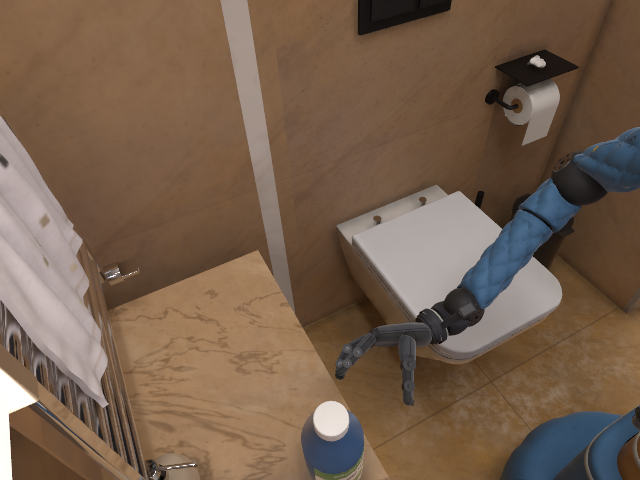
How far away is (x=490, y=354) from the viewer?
1.57 m

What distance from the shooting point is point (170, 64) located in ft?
2.80

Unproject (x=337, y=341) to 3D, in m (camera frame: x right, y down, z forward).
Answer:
(0.061, 0.356, 1.633)

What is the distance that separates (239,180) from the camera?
1.10 meters

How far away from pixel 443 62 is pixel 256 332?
0.80 metres

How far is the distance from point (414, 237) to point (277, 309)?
0.47 metres

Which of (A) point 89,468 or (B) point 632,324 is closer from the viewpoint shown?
(A) point 89,468

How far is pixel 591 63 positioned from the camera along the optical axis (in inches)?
56.03

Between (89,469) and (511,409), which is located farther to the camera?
(511,409)

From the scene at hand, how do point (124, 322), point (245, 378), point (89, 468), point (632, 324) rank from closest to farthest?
point (89, 468) → point (245, 378) → point (124, 322) → point (632, 324)

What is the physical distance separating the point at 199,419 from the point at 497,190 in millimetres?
1305

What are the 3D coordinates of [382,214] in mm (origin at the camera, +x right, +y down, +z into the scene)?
(189, -77, 1407)

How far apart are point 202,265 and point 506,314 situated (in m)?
0.77

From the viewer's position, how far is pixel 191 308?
1011mm

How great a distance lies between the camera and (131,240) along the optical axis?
1.07m

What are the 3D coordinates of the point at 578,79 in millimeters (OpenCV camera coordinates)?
(818, -508, 1474)

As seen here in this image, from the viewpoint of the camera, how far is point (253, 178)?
112.0 centimetres

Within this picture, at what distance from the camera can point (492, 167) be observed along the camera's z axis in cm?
157.2

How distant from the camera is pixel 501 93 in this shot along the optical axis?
1.34 metres

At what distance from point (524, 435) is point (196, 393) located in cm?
102.9

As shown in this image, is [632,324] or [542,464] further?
[632,324]

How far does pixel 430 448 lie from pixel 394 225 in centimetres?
67.1

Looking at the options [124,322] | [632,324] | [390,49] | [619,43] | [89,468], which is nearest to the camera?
[89,468]
